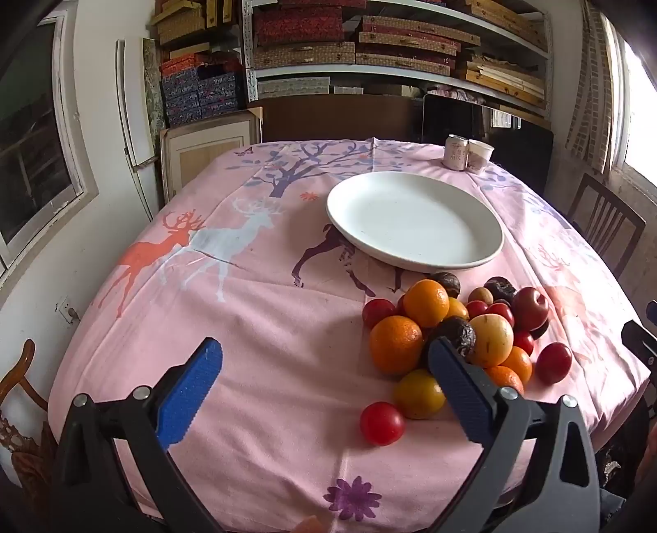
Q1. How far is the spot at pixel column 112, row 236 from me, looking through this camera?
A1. 95.5 cm.

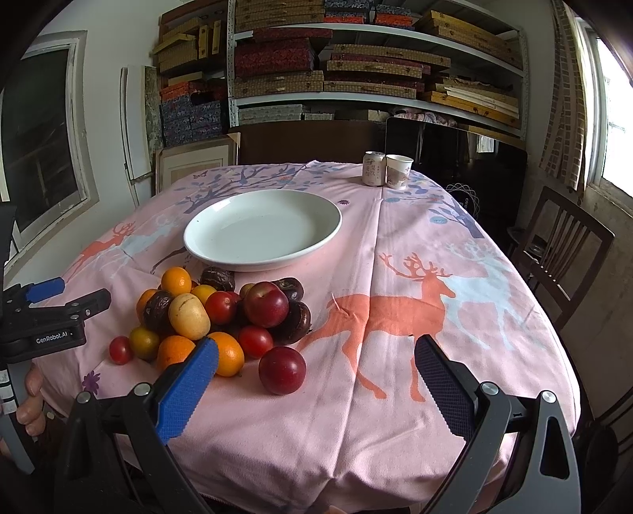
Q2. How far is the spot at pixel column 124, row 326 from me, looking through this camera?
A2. 22.5 cm.

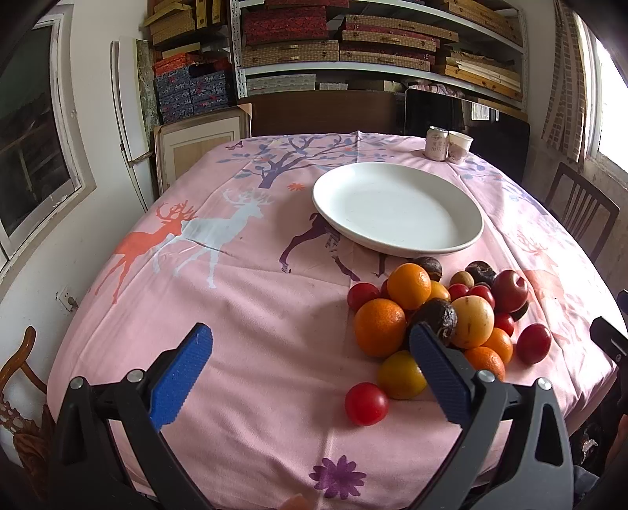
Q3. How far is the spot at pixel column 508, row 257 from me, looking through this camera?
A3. 26.2 cm.

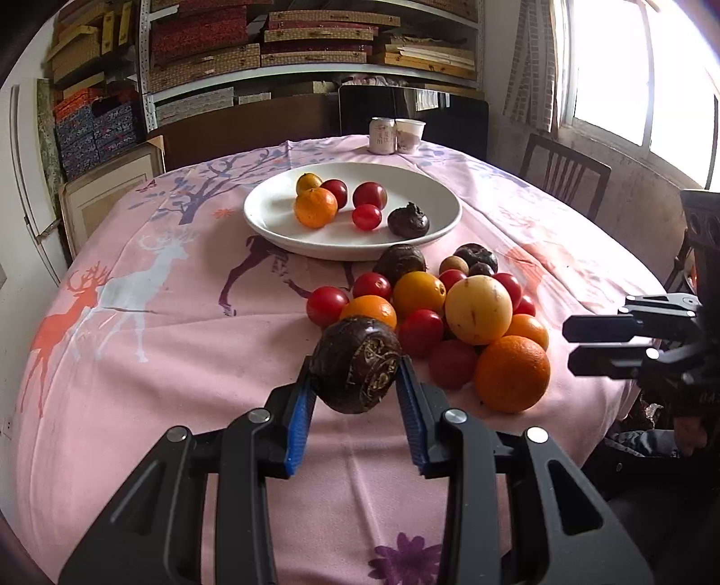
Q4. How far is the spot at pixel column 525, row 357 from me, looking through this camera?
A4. 12.5 cm.

